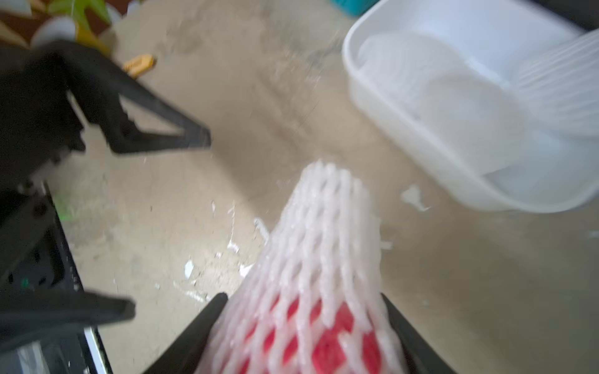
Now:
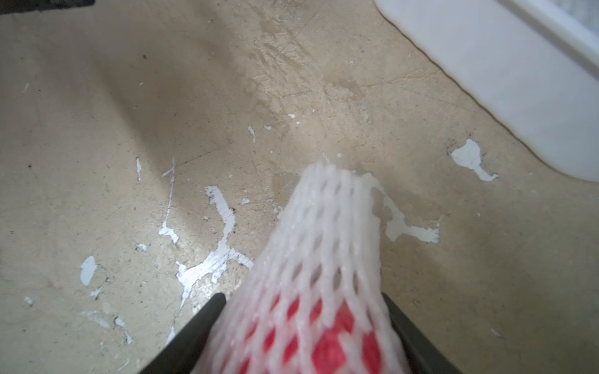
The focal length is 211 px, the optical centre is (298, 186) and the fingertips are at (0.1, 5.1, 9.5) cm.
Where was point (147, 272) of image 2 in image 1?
[222, 269]
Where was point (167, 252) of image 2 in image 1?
[233, 258]
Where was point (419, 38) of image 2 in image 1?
[377, 124]
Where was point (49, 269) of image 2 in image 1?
[167, 268]
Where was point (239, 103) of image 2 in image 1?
[271, 166]
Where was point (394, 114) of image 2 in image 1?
[365, 170]
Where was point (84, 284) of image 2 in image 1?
[187, 277]
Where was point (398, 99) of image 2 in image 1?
[367, 160]
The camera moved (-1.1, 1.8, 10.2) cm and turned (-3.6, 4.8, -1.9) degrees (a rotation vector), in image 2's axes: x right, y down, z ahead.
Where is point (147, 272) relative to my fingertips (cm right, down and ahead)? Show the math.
Same point in image 1: (222, 269)
Lens distortion: small
Corrected for the turn = (222, 269) rotated by (3.6, -4.8, 1.9) degrees = (201, 254)
Parallax in x = 201 − 147 = 54 px
Pixels from centre = 201 − 298 = -97 px
Depth = (focal length × move right − pixels from centre × move ahead) ÷ parallax = (211 × (-1.1) − (-97) × 10.2) ÷ 54 = (-232.1 − (-989.4)) ÷ 54 = 757.3 ÷ 54 = 14.0 cm
Right of the camera ≈ -10.0 cm
Down from the camera ≈ 5.4 cm
Offset = (right, down, depth) − fingertips = (-10.0, 5.4, 14.0) − (0.1, 5.1, 9.5) = (-10.1, 0.3, 4.5) cm
Would the fingertips close on that exact spot? no
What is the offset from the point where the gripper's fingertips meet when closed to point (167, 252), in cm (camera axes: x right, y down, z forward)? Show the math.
Same point in image 1: (233, 258)
Lens distortion: small
Corrected for the turn = (233, 258) rotated by (3.6, -4.8, 1.9) degrees = (212, 243)
Parallax in x = 212 − 167 = 45 px
Pixels from centre = 212 − 298 = -86 px
Depth = (focal length × move right − pixels from centre × move ahead) ÷ parallax = (211 × (-1.1) − (-86) × 10.2) ÷ 45 = (-232.1 − (-877.2)) ÷ 45 = 645.1 ÷ 45 = 14.3 cm
Right of the camera ≈ -8.9 cm
Down from the camera ≈ 4.2 cm
Offset = (right, down, depth) − fingertips = (-8.9, 4.2, 14.3) − (0.1, 5.1, 9.5) = (-9.0, -0.9, 4.8) cm
Would the fingertips close on that exact spot? no
